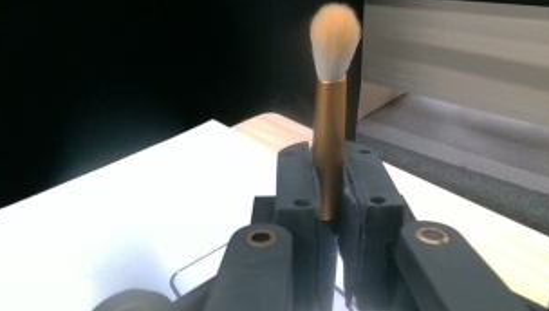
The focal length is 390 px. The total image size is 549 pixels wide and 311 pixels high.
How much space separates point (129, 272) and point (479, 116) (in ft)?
6.02

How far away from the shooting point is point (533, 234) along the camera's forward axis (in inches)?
13.54

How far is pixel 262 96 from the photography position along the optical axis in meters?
1.53

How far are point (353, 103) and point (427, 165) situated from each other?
1.446ft

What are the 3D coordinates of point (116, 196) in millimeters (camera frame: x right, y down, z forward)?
(-180, 46, 453)

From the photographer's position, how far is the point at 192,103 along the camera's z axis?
1335 millimetres

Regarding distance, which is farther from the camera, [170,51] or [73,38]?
[170,51]

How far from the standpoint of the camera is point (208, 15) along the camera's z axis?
4.223 feet

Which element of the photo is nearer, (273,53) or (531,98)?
(531,98)

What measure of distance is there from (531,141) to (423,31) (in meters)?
0.66

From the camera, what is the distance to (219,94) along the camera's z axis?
4.596 feet

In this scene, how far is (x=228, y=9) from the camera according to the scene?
133.1 centimetres

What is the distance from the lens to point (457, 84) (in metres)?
1.39

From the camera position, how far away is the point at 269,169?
1.500ft

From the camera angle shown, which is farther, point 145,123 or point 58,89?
point 145,123

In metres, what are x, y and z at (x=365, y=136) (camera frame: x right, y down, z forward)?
(0.421, -0.088, 1.791)

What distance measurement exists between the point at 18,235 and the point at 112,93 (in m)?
0.81

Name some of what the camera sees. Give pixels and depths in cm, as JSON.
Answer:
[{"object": "makeup brush", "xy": [329, 116], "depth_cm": 8.7}]
